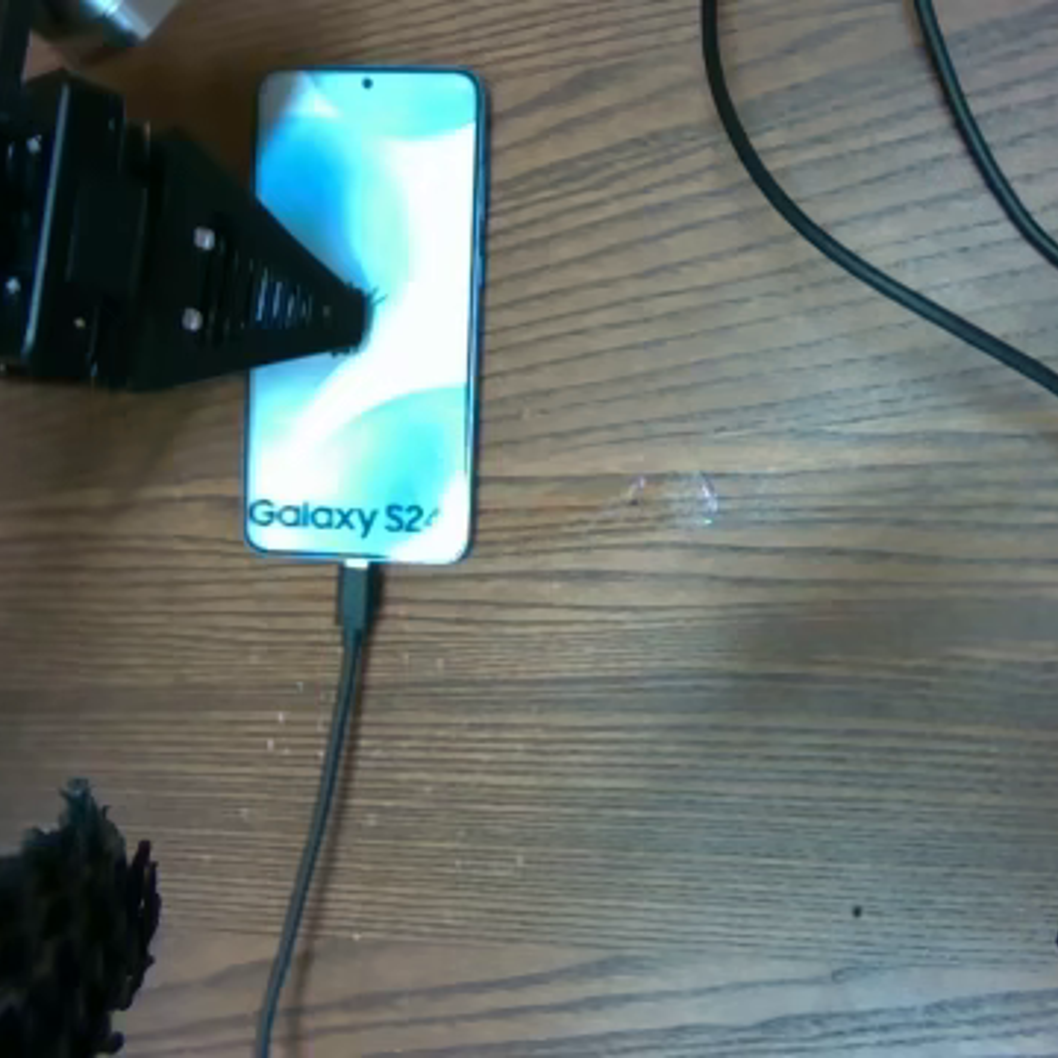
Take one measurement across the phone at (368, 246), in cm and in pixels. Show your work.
Real span ≈ 15.9 cm
Edge pixels: (358, 557), (375, 70)
Span in the image = √((375 - 358)² + (557 - 70)²) = 487 px
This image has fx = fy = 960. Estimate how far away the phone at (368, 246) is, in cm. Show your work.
Distance from the camera = focal length × real span / span in the image = 960 × 15.9 / 487 = 31.3 cm
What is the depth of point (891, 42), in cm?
27.7
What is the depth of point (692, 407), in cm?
29.5
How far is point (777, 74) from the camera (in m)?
0.286
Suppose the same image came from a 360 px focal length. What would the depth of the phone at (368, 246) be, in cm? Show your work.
Distance from the camera = focal length × real span / span in the image = 360 × 15.9 / 487 = 11.8 cm
